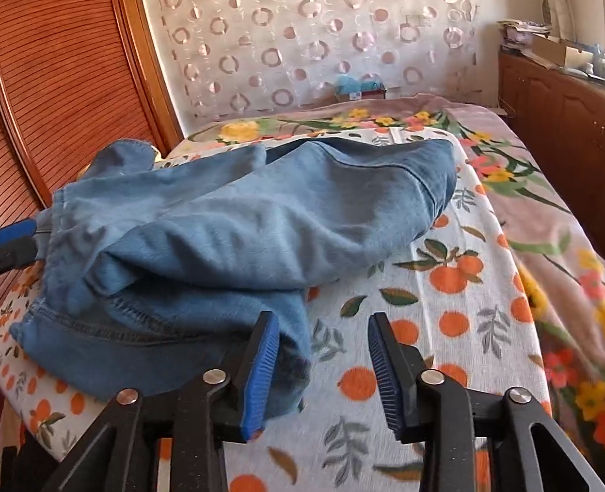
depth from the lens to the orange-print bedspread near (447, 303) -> 0.172m.
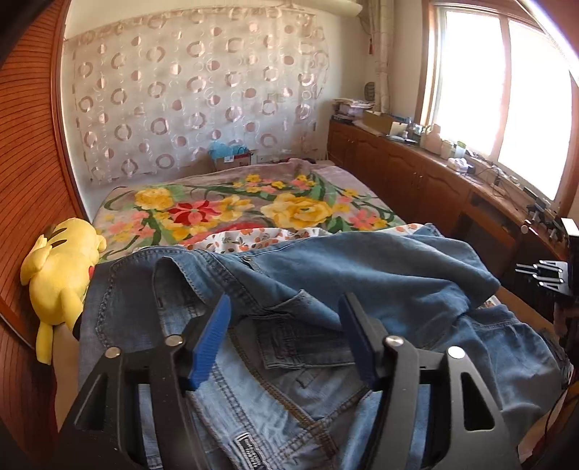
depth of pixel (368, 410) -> 0.155m.
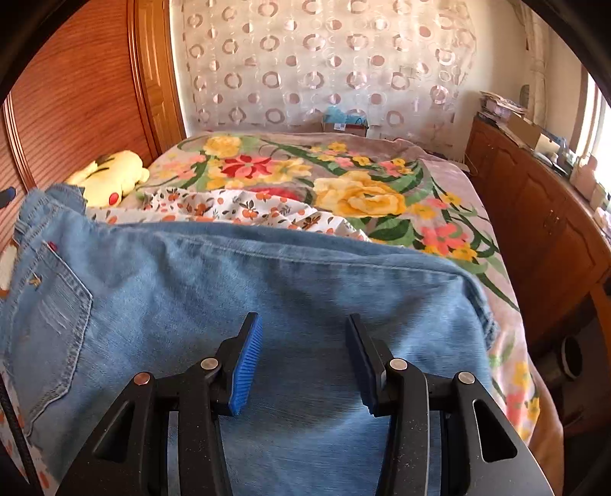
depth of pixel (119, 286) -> 0.130m.
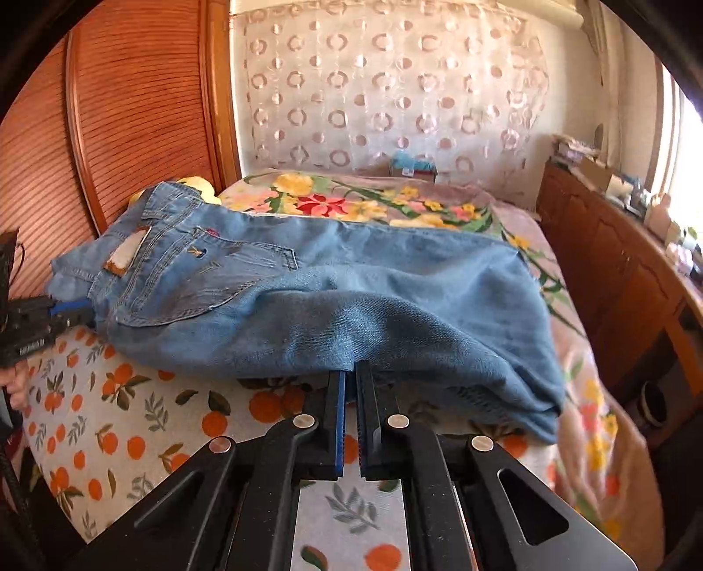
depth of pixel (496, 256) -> 0.276m.
